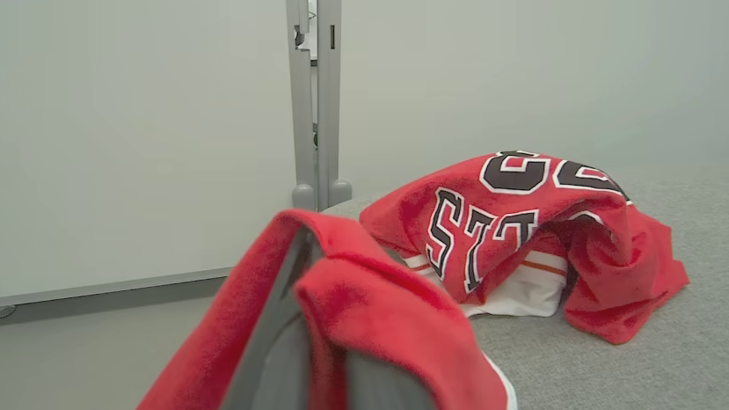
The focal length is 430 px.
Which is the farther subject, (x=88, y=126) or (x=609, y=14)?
(x=609, y=14)

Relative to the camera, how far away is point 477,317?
317 millimetres

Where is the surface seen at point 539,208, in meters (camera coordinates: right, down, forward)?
(0.102, 0.002, 0.268)

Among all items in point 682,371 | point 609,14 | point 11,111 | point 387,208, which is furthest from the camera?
point 609,14

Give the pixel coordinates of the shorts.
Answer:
(383, 314)

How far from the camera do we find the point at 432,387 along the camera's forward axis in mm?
67

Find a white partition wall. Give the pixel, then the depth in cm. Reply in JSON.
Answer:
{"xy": [14, 58], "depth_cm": 53.4}

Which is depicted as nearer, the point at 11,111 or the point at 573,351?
the point at 573,351

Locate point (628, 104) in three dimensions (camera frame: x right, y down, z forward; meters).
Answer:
(0.503, -0.194, 0.877)

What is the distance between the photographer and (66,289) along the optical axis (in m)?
0.717

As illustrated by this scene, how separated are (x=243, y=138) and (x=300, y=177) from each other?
123 mm

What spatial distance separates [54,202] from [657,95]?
3.657ft

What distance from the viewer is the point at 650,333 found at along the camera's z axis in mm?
299

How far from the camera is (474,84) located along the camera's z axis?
764 mm

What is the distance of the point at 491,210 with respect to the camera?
0.301 meters

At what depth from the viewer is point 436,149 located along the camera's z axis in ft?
2.641

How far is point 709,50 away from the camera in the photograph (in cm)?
87.2

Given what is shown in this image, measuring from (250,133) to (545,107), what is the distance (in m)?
0.539

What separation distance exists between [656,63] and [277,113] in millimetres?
711
